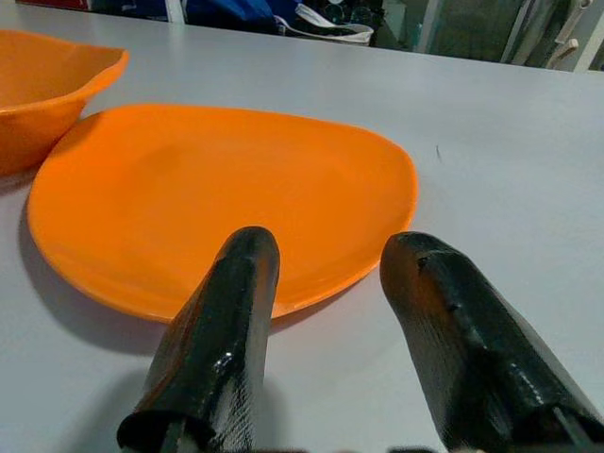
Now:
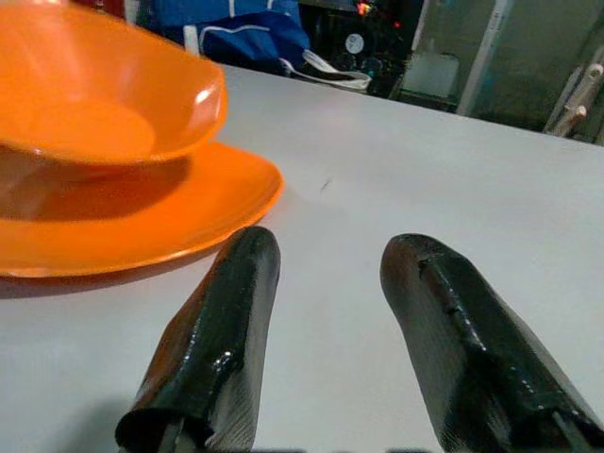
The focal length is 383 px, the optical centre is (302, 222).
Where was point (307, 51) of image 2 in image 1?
[301, 5]
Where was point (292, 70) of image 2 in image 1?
[287, 27]
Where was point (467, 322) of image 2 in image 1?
on the gripper
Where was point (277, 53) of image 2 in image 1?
[271, 10]
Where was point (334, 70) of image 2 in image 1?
[332, 24]
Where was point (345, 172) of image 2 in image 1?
[449, 134]
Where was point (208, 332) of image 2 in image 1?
on the gripper
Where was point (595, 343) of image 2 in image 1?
out of view
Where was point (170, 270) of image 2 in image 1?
hidden
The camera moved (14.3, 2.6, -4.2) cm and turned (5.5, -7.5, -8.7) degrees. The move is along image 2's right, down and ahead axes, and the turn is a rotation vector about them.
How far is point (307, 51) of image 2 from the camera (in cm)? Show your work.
In image 1: (301, 5)
Lens distortion: small
Corrected for the turn = (301, 5) rotated by (-5.5, 7.5, 8.7) degrees = (379, 55)
Disparity in x = 379 - 307 = 72 px
Pixels from centre = 379 - 302 = 77 px
Depth = (focal length × move right - pixels from centre × move ahead) / disparity = (383 × 14.3 - 77 × (-4.2)) / 72 = (5476.9 - (-323.4)) / 72 = 5800.3 / 72 = 80.6 cm
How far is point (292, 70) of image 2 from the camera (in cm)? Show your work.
In image 1: (287, 27)
Lens distortion: small
Corrected for the turn = (287, 27) rotated by (-5.5, 7.5, 8.7) degrees = (363, 74)
Disparity in x = 363 - 292 = 71 px
Pixels from centre = 363 - 302 = 61 px
Depth = (focal length × move right - pixels from centre × move ahead) / disparity = (383 × 14.3 - 61 × (-4.2)) / 71 = (5476.9 - (-256.2)) / 71 = 5733.1 / 71 = 80.7 cm
